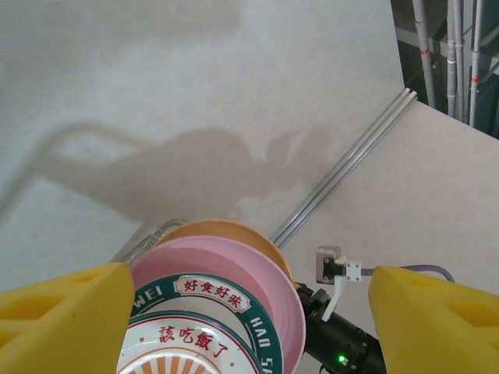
[request] On which side, left or right, of the fingers is the pink plate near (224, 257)? Tell me briefly.
[reply] Left for the pink plate.
